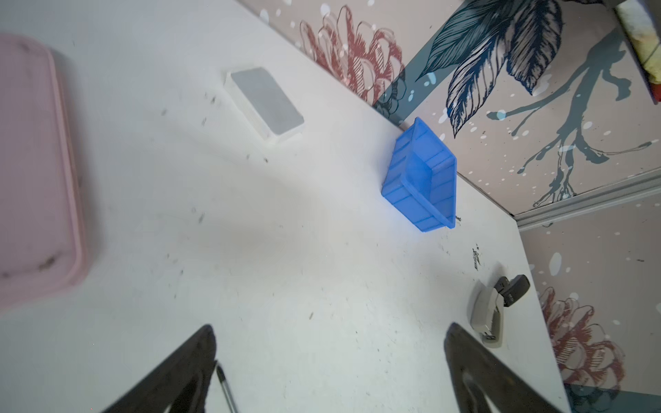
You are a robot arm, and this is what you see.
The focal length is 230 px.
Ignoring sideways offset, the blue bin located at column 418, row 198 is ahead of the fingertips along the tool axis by 29 centimetres.
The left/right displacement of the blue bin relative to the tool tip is 15 centimetres right.
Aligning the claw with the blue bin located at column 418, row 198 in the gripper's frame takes 15 centimetres right and 8 centimetres down.
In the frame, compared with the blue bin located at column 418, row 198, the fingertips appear lower.
